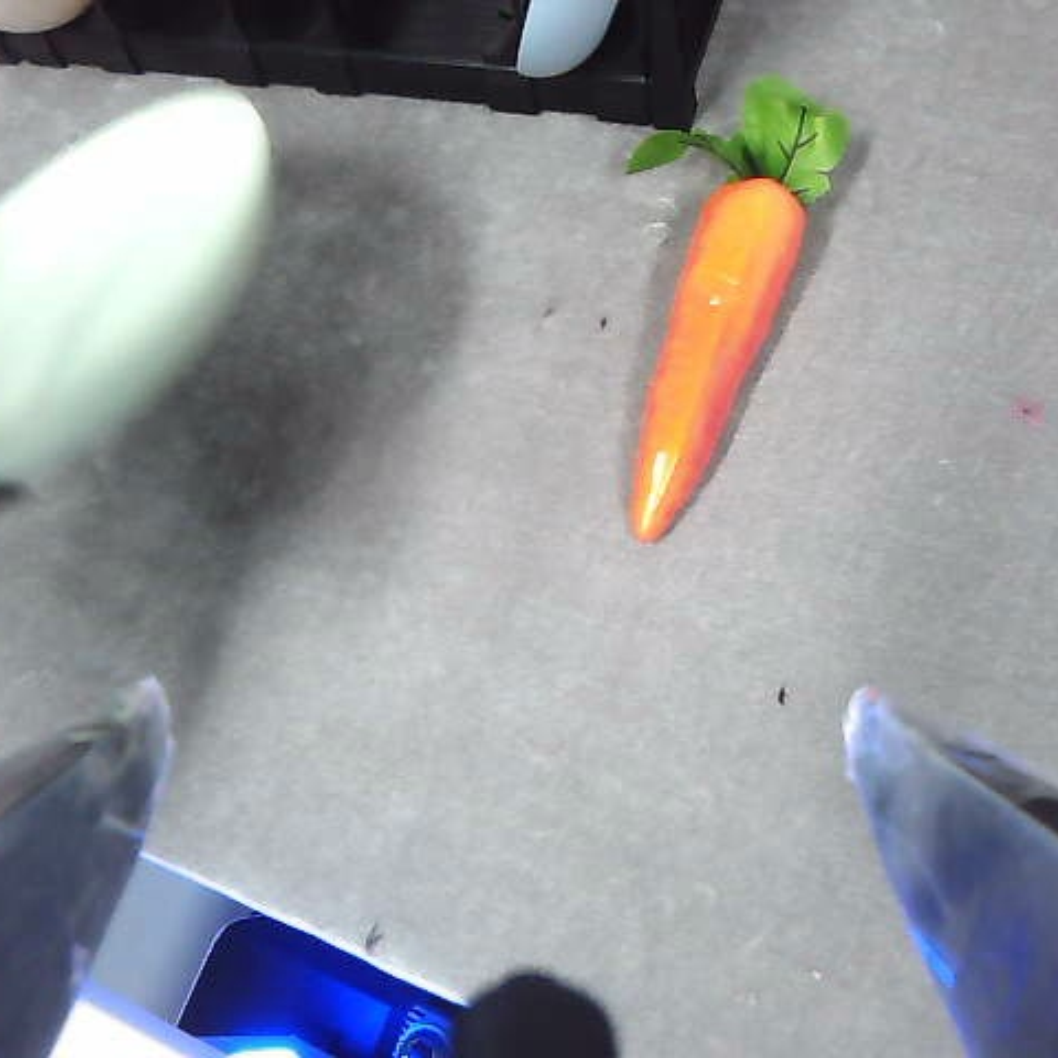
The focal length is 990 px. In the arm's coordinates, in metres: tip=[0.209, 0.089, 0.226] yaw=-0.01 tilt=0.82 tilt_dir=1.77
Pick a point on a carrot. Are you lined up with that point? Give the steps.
Carrot: pixel (715, 355)
Spot straight below the gripper: (650, 872)
Error right in the image ~ 0.034 m
Error up in the image ~ 0.170 m
Image right, in the arm's axes = (cos(yaw), sin(yaw)) = (cos(-0.01), sin(-0.01)) = (1.000, -0.010)
Image up, in the arm's axes = (-sin(yaw), cos(yaw)) = (0.010, 1.000)
Move = error right * image right + error up * image up = 0.034 * (1.000, -0.010) + 0.170 * (0.010, 1.000) = (0.036, 0.170) m
New position = tip + move = (0.209, 0.089) + (0.036, 0.170) = (0.245, 0.259) m
Distance to move = sqrt(0.036**2 + 0.170**2) = 0.174 m
Lined up (within 0.02 m)? 0.174 >= 0.02, so no
